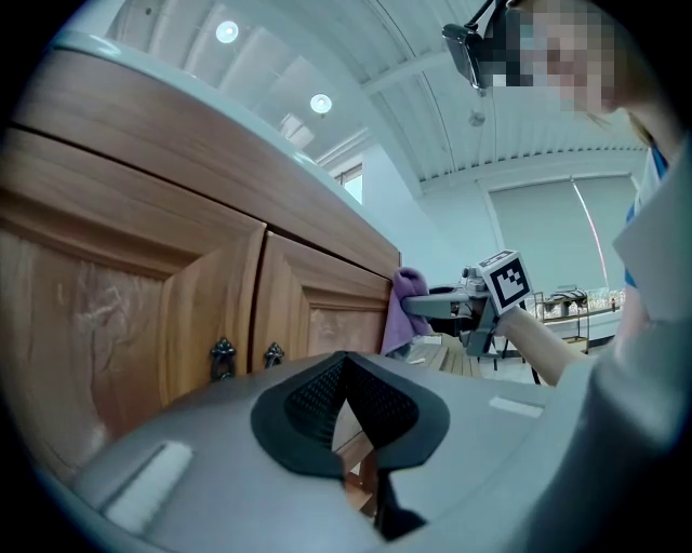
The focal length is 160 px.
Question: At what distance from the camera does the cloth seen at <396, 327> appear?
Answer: About 24.4 cm

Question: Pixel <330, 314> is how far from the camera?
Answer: About 16.5 cm

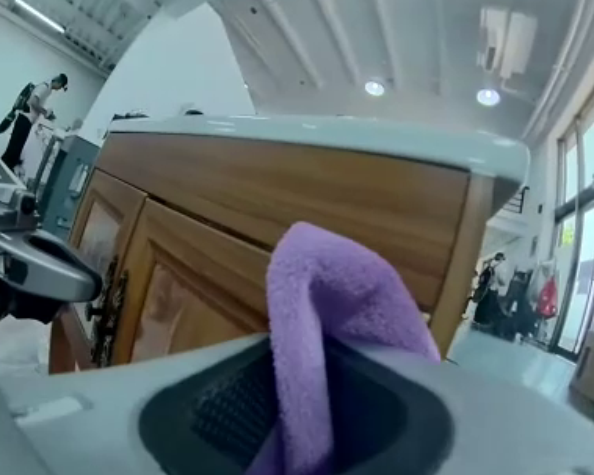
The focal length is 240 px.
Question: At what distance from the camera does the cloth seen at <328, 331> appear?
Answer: About 9.4 cm

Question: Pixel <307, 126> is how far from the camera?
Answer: About 15.5 cm

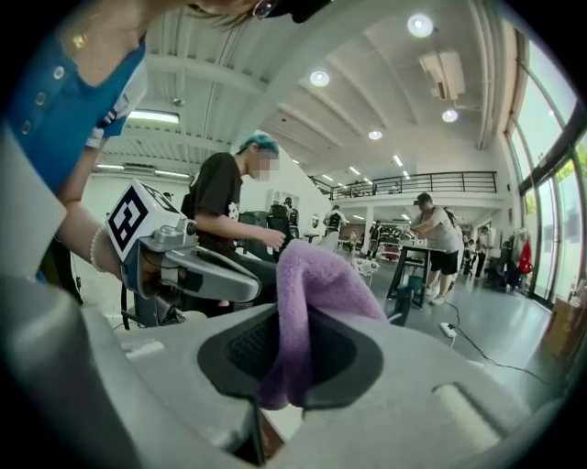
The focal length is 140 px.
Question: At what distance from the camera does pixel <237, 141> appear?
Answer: About 241.1 cm

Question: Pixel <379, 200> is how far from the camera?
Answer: About 550.4 cm

